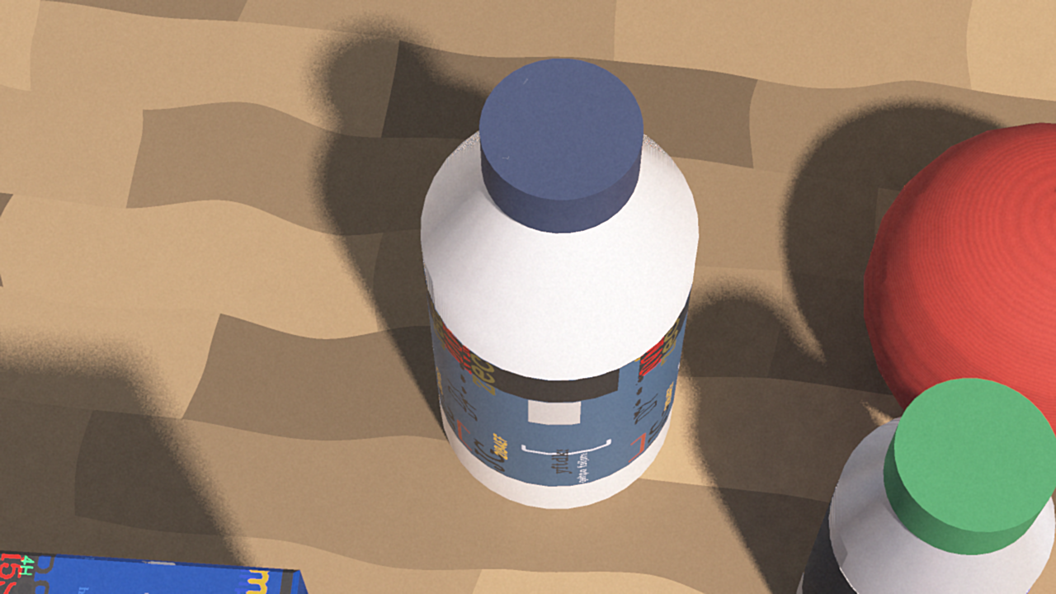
Out of the spot at pixel x=586, y=431 and the spot at pixel x=77, y=563, the one further from the camera is the spot at pixel x=586, y=431.
The bottle at x=558, y=287 and the spot at pixel x=77, y=563 are 117 millimeters apart.
Ranking the spot at pixel x=451, y=141 and the spot at pixel x=620, y=136 by depth, the farther comes out as the spot at pixel x=451, y=141.
Between the spot at pixel x=921, y=410 and the spot at pixel x=551, y=445, the lens is nearest to the spot at pixel x=921, y=410.
The spot at pixel x=506, y=168 and the spot at pixel x=921, y=410 are 88 millimeters apart.
The estimated depth of the bottle at x=558, y=287 from the camera is 376 millimeters.
Along the camera's viewing axis, the spot at pixel x=506, y=168 is 358 millimeters out.
Measured point to point, the spot at pixel x=551, y=445 and the spot at pixel x=620, y=136 are 91 millimeters apart.
